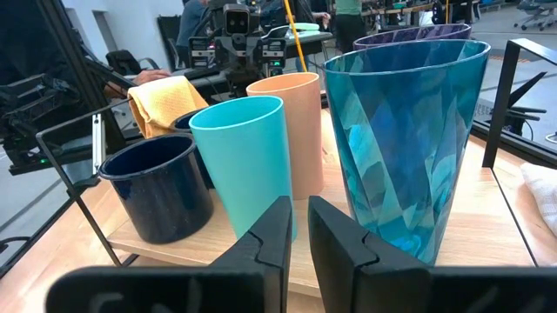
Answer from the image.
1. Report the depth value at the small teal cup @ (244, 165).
0.214 m
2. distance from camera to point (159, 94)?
0.376 m
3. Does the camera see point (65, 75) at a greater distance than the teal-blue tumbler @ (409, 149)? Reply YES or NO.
YES
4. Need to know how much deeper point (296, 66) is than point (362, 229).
1.117 m
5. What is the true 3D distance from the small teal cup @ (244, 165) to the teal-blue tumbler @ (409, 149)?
0.116 m
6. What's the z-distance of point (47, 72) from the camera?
0.713 m
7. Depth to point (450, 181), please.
0.172 m
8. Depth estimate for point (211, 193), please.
0.374 m
